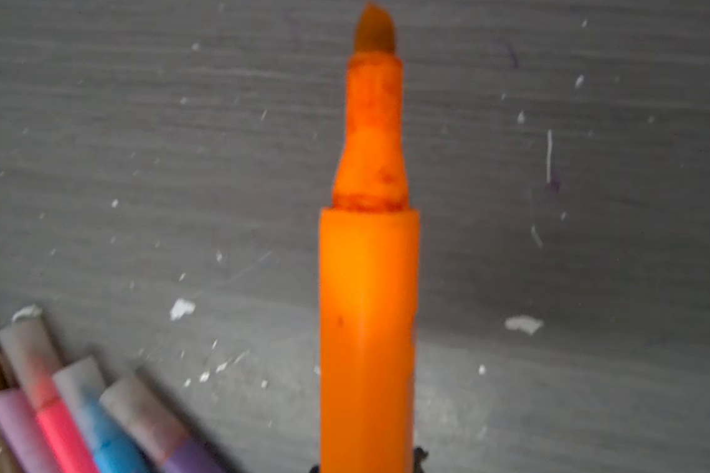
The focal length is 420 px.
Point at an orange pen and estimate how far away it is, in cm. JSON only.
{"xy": [355, 254], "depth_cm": 5.7}
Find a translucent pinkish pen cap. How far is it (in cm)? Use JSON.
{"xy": [131, 402], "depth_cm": 17.2}
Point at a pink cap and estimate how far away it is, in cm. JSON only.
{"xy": [10, 407], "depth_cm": 17.6}
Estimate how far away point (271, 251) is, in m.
0.166
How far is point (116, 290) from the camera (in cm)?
17.9
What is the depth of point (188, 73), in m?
0.163
